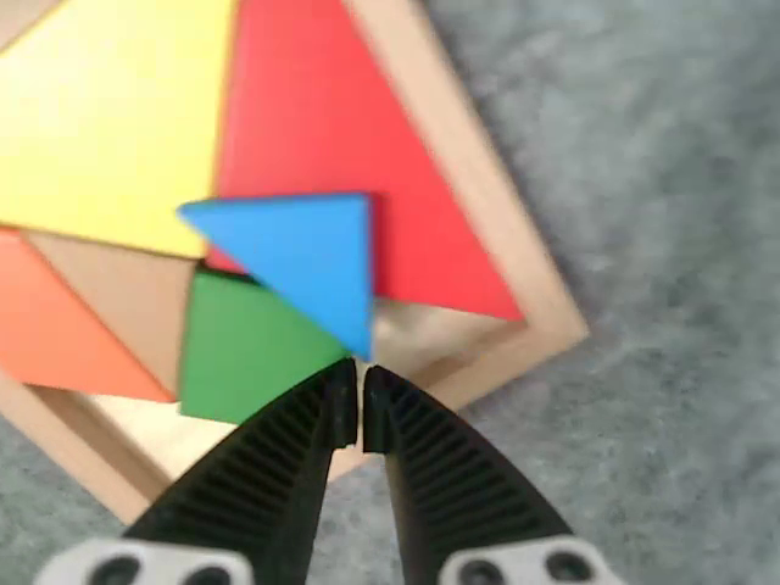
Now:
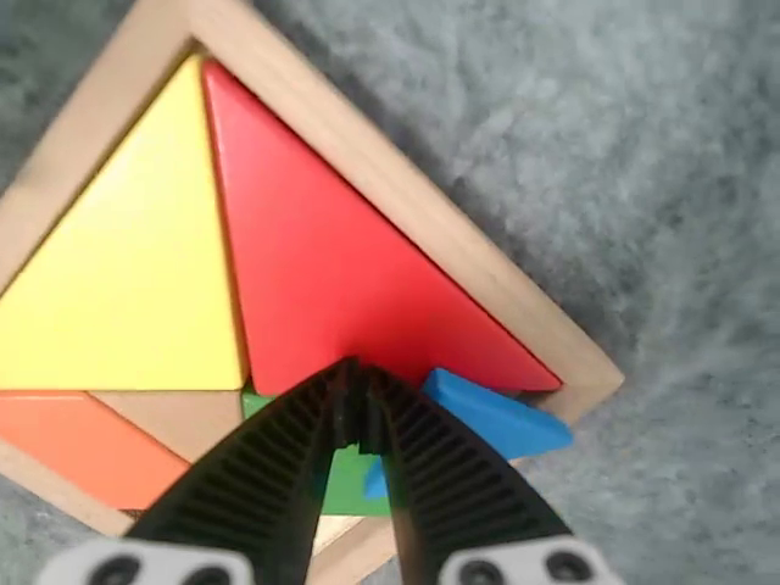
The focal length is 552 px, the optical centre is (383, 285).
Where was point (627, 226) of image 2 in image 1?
[625, 185]
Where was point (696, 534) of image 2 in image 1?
[612, 513]
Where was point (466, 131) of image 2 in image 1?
[501, 48]
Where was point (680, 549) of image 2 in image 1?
[594, 525]
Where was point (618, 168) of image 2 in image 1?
[632, 125]
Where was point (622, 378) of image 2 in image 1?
[586, 333]
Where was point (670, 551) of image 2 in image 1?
[584, 526]
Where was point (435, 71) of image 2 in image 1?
out of view
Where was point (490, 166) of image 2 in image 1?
[518, 92]
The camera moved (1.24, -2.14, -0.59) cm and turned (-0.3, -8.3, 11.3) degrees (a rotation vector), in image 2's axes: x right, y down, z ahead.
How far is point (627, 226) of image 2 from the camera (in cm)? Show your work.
Same point in image 1: (625, 185)
Lens distortion: small
With the camera's turn undone = (625, 185) rotated by (0.3, 8.3, -11.3) degrees = (700, 117)
Shift in y = 117 − 226 = -109 px
Pixels from centre = 117 − 285 = -168 px
Depth = (focal length × move down − pixels from centre × move ahead) ÷ shift = (552 × (-2.14) − (-168) × (-0.59)) ÷ (-109) = (-1181.28 − 99.12) ÷ (-109) = -1280.4 ÷ (-109) = 11.7 cm
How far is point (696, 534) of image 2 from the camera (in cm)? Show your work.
Same point in image 1: (612, 513)
Lens distortion: small
With the camera's turn undone = (612, 513) rotated by (0.3, 8.3, -11.3) degrees = (756, 467)
Shift in y = 467 − 534 = -67 px
Pixels from centre = 467 − 285 = 182 px
Depth = (focal length × move down − pixels from centre × move ahead) ÷ shift = (552 × (-2.14) − 182 × (-0.59)) ÷ (-67) = (-1181.28 − (-107.38)) ÷ (-67) = -1073.9 ÷ (-67) = 16.0 cm
